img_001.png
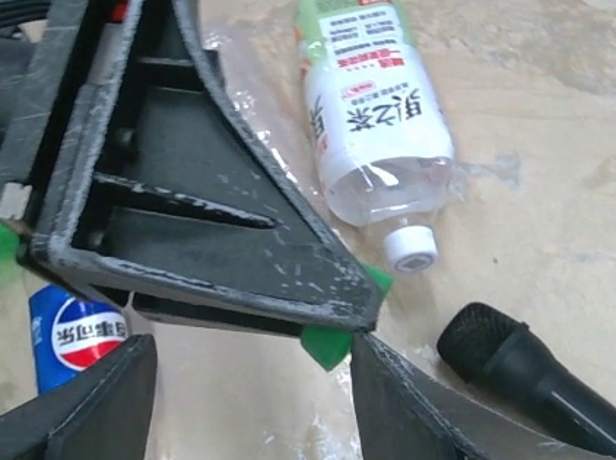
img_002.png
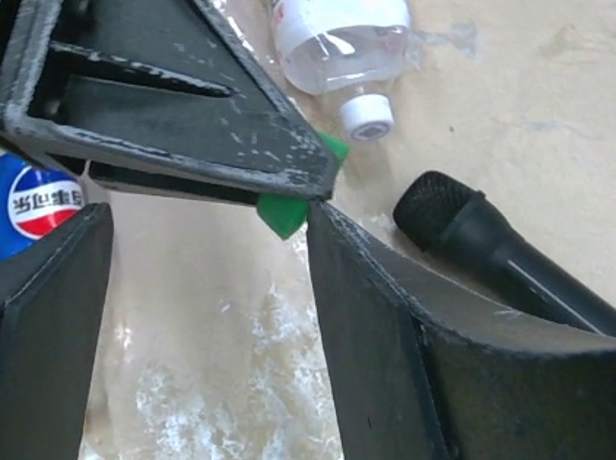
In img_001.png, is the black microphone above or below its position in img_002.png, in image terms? below
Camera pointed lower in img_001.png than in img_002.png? no
